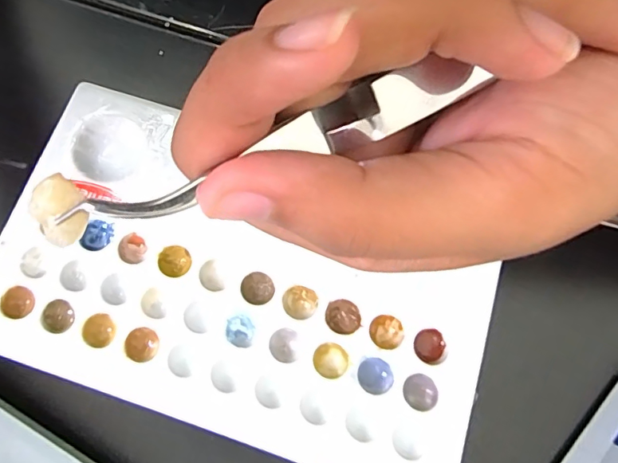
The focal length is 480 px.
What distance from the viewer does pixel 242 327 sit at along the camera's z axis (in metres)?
0.145

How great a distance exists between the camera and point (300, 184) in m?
0.077

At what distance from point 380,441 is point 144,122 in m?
0.124

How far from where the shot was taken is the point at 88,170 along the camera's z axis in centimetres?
15.4

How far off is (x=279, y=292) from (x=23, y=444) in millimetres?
82

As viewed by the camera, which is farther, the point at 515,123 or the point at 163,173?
the point at 163,173

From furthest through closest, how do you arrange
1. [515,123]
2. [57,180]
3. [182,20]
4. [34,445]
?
[182,20] → [57,180] → [34,445] → [515,123]

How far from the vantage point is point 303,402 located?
5.53 inches

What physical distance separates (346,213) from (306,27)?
0.028 meters

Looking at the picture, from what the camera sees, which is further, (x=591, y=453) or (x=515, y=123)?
(x=591, y=453)

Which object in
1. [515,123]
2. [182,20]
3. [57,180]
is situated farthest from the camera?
[182,20]

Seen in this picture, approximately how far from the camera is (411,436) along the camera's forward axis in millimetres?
140

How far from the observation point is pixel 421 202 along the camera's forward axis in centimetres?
7.7

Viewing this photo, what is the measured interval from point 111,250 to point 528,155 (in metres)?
0.120

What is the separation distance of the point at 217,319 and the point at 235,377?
0.018 meters

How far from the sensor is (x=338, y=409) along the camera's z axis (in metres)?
0.141

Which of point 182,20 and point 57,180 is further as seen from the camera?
point 182,20

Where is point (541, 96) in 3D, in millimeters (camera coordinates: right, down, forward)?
(38, -23, 83)

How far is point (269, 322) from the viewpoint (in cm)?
14.6

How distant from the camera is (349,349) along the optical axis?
0.146 meters

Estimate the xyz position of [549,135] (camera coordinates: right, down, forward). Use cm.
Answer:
(3.8, -1.5, 7.9)

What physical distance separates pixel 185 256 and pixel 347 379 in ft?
0.201

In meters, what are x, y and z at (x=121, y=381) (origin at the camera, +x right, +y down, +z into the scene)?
(-0.055, 0.044, 0.138)
